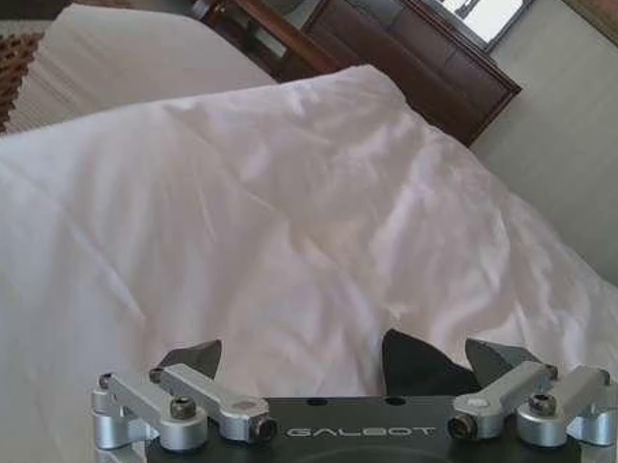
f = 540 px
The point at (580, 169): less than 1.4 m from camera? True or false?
false

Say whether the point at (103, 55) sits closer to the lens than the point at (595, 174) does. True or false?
true

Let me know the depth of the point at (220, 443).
roughly 0.12 m

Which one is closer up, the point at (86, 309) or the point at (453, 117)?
the point at (86, 309)

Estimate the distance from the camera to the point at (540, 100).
roughly 3.16 m

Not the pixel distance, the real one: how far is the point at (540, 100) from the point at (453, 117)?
roughly 0.69 m

